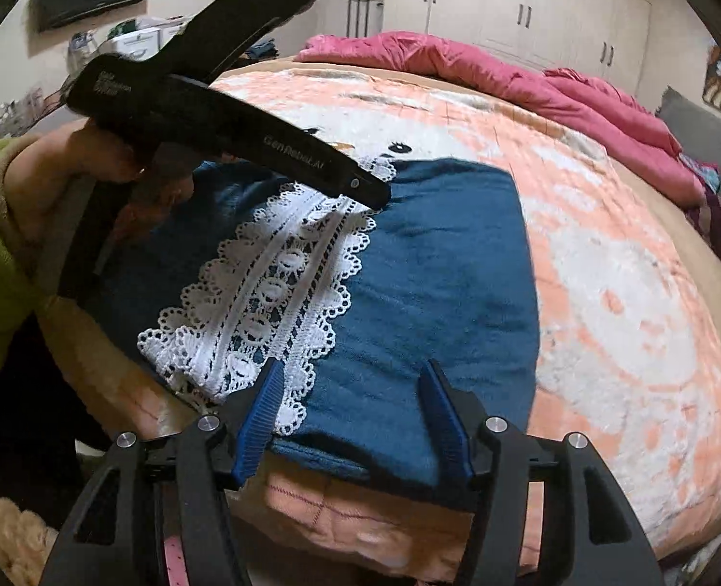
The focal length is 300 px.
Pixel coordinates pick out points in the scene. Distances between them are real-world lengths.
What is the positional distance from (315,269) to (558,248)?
194mm

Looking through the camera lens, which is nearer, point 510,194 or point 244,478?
point 244,478

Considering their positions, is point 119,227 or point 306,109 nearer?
point 119,227

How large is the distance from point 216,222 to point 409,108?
399mm

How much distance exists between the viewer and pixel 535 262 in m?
0.18

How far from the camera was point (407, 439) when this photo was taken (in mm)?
97

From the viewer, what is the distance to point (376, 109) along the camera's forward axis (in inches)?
15.60

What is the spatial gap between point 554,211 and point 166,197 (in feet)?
1.04

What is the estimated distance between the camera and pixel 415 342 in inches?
4.74

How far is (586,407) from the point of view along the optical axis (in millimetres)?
113

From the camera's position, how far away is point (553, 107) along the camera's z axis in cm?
63.6

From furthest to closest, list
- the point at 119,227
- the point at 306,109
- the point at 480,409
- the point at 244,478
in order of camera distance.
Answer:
1. the point at 306,109
2. the point at 119,227
3. the point at 480,409
4. the point at 244,478

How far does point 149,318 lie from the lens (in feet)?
0.40

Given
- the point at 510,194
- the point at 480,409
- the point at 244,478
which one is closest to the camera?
the point at 244,478

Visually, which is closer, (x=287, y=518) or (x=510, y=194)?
(x=287, y=518)

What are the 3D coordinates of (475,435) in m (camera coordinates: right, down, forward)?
(0.032, 0.040, 0.071)

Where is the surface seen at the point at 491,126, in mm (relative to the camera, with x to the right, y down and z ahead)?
(221, -277, 403)

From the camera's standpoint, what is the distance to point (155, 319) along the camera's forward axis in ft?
0.39

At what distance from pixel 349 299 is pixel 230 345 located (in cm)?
5.6

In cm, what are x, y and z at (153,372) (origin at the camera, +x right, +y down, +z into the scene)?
(-10.1, 3.9, 11.5)

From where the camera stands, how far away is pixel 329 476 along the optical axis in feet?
0.35

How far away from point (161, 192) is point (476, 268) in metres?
0.16

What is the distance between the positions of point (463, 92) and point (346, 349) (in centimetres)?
89.5
